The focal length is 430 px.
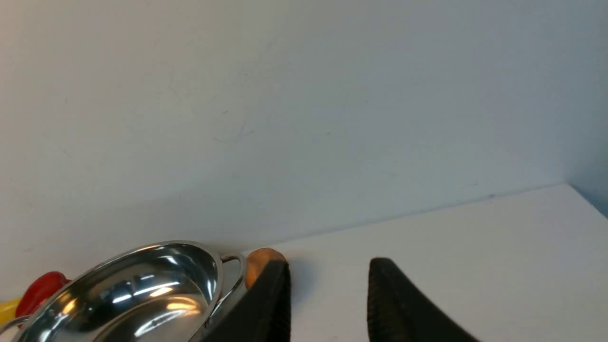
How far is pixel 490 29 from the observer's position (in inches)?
20.66

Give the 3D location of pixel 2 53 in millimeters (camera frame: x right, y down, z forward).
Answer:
(-415, -167, 574)

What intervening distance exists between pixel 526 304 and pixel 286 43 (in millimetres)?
412

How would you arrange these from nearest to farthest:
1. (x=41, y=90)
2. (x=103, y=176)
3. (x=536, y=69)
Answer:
(x=536, y=69)
(x=41, y=90)
(x=103, y=176)

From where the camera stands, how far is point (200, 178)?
2.159 feet

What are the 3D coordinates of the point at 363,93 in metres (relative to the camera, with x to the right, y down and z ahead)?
(0.067, -0.114, 0.575)

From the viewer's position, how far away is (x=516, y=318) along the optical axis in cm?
45.3

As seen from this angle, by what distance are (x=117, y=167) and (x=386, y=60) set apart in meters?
0.426

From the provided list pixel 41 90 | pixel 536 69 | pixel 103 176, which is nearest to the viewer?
pixel 536 69

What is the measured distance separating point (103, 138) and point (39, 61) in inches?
5.02

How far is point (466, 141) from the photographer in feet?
1.974

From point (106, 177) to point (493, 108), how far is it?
57.2cm

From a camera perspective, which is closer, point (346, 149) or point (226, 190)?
point (346, 149)

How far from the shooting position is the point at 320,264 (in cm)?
62.8

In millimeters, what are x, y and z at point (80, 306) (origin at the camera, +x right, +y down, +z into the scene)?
(-326, 179, 608)

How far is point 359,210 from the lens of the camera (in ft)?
2.206

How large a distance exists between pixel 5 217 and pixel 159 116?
0.347m

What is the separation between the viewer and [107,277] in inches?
24.89

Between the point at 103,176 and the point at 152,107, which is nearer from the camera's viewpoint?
the point at 152,107

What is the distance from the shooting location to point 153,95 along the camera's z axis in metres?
0.594

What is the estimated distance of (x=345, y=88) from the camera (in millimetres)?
573

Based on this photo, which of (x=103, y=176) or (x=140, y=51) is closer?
(x=140, y=51)

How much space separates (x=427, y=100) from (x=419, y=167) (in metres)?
0.103
